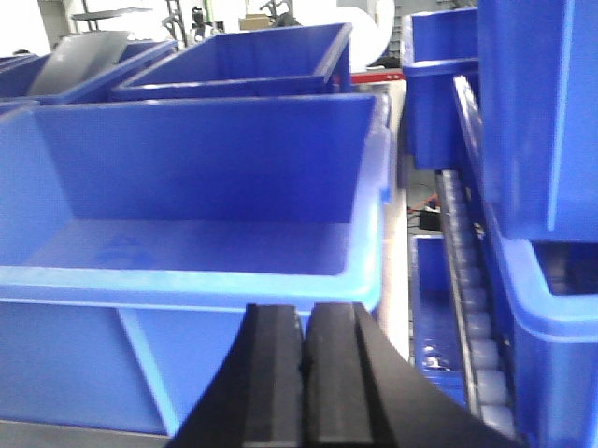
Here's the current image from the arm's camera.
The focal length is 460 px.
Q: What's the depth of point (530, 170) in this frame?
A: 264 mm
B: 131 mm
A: A
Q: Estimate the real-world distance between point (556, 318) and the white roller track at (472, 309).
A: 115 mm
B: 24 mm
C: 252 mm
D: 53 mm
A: C
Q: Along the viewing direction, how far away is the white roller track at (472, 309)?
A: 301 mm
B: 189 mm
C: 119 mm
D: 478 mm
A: D
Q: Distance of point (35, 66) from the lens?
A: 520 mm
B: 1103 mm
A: B
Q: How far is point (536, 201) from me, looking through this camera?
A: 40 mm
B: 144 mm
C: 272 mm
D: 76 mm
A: C
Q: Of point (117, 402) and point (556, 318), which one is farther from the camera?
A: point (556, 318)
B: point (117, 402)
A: B
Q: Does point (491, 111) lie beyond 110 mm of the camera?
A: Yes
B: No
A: A
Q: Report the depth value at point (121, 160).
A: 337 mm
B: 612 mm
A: B
